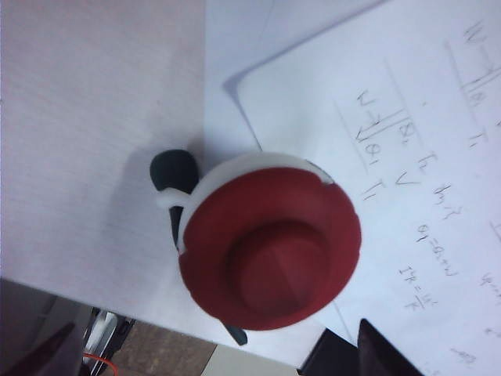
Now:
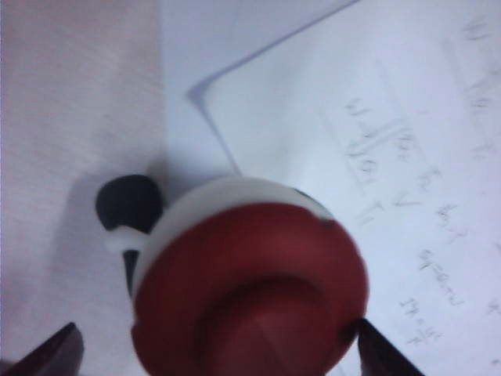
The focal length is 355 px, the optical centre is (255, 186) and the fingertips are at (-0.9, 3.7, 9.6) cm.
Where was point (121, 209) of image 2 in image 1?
[168, 175]
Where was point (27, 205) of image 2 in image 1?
[92, 172]
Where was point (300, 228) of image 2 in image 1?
[310, 186]
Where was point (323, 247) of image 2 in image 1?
[327, 202]
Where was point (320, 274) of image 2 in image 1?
[323, 222]
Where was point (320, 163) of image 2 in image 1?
[331, 144]
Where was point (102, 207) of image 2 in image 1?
[155, 172]
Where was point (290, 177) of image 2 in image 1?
[305, 155]
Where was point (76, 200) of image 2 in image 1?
[130, 169]
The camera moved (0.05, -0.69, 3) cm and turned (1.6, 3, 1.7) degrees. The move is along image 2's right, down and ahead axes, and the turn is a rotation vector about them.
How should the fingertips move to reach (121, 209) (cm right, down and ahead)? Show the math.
In image 1: (168, 175)
Lens distortion: small
Corrected for the turn = (168, 175) rotated by (-1.6, -3, -1.7) degrees = (148, 188)
Disparity in x = 148 - 121 = 27 px
Pixels from centre = 148 - 255 = -107 px
Depth = (focal length * move right - pixels from centre * move ahead) / disparity = (355 * 0.05 - (-107) * 3) / 27 = (17.75 - (-321)) / 27 = 338.75 / 27 = 12.5 cm
Right of the camera = (x - centre x) * depth / focal length = (121 - 255) * 12.5 / 355 = -4.7 cm
Down from the camera = (y - centre y) * depth / focal length = (209 - 186) * 12.5 / 355 = 0.8 cm
Offset = (right, down, depth) - fingertips = (-4.7, 0.8, 12.5) - (-0.9, 3.7, 9.6) = (-3.8, -2.9, 2.9) cm
Between the fingers? no
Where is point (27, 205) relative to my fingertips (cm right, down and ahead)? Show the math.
In image 1: (92, 172)
Lens distortion: small
Corrected for the turn = (92, 172) rotated by (-1.6, -3, -1.7) degrees = (69, 187)
Disparity in x = 69 - 27 = 42 px
Pixels from centre = 69 - 255 = -186 px
Depth = (focal length * move right - pixels from centre * move ahead) / disparity = (355 * 0.05 - (-186) * 3) / 42 = (17.75 - (-558)) / 42 = 575.75 / 42 = 13.7 cm
Right of the camera = (x - centre x) * depth / focal length = (27 - 255) * 13.7 / 355 = -8.8 cm
Down from the camera = (y - centre y) * depth / focal length = (205 - 186) * 13.7 / 355 = 0.7 cm
Offset = (right, down, depth) - fingertips = (-8.8, 0.7, 13.7) - (-0.9, 3.7, 9.6) = (-7.9, -3.0, 4.1) cm
Between the fingers? no
